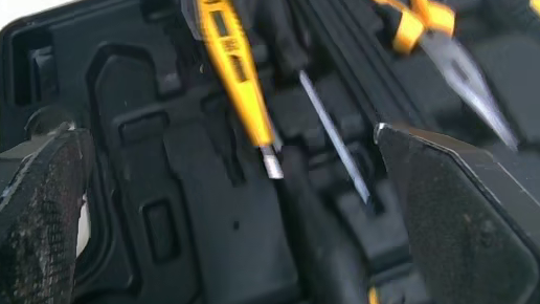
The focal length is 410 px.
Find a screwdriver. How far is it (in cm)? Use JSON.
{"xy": [330, 258], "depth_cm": 17.1}
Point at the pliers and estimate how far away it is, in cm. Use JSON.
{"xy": [425, 22], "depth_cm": 22.8}
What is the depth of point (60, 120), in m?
0.221
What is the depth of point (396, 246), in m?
0.175
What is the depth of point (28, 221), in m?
0.064
